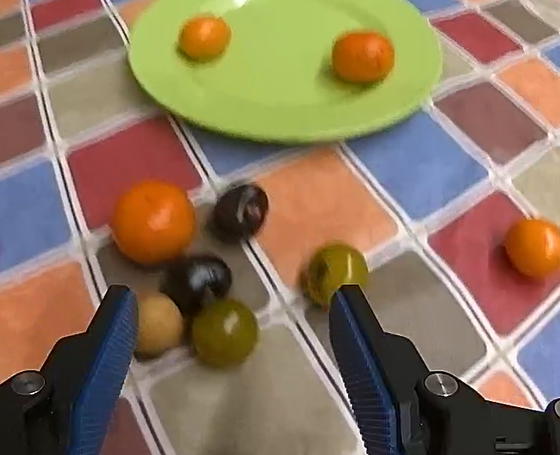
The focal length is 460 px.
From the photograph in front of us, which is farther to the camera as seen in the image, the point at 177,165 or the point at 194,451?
the point at 177,165

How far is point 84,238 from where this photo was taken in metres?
0.22

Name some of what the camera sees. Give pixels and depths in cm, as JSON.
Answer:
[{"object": "tan round fruit", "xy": [158, 323], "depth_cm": 17.9}, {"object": "small orange", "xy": [536, 247], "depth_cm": 20.4}, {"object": "flat plastic plate", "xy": [287, 105], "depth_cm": 27.5}]

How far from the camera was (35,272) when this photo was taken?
0.692ft

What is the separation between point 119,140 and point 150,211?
0.09 m

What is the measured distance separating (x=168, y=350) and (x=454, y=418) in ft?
0.49

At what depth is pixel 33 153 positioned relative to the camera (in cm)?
25.6

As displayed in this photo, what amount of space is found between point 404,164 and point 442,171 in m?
0.02

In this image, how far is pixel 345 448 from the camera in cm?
17.4

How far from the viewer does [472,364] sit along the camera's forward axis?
0.638ft

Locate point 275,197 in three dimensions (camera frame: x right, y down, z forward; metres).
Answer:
(-0.003, -0.016, 0.243)

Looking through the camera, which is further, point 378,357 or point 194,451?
point 194,451

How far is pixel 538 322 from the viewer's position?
0.674 ft

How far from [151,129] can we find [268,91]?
7.8 cm

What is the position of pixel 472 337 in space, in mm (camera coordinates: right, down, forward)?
(91, 54, 202)

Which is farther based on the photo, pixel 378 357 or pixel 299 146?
pixel 299 146

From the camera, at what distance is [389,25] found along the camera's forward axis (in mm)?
320

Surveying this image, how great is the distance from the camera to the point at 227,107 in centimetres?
26.0
